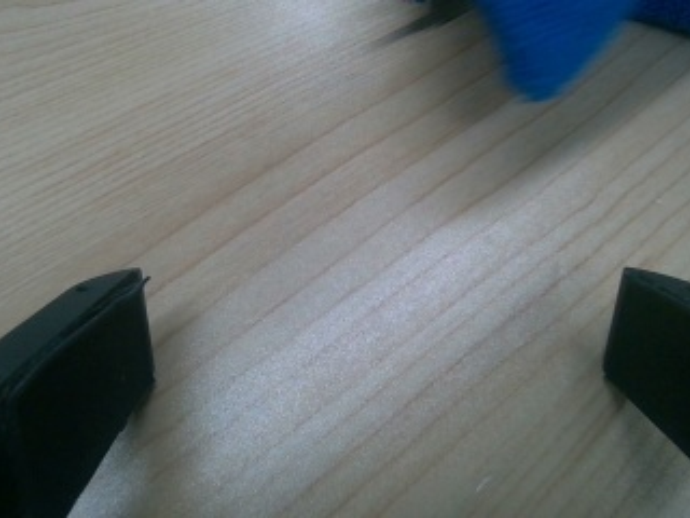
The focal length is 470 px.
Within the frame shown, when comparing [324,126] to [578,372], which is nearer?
[578,372]

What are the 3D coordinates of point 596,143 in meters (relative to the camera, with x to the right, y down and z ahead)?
(0.066, -0.030, 0.125)

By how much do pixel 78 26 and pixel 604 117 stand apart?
0.514 feet

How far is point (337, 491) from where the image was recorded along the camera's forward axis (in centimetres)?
8.7

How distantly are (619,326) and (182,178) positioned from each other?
10.1 cm

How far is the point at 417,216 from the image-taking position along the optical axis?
0.114 meters

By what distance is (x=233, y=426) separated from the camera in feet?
0.300

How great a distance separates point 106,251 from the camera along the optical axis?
107 millimetres

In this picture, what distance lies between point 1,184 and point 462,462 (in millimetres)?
126

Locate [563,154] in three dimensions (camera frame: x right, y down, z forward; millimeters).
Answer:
(57, -27, 123)

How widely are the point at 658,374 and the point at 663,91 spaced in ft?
0.313

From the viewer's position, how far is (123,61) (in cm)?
13.4

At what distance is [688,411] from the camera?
7.2 cm

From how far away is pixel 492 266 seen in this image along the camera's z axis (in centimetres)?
10.8

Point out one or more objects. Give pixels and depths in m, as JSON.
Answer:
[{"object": "cloth", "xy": [550, 42], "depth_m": 0.112}]

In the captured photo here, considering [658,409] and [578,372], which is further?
[578,372]

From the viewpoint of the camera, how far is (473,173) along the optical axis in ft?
0.393

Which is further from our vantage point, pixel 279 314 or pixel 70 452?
pixel 279 314
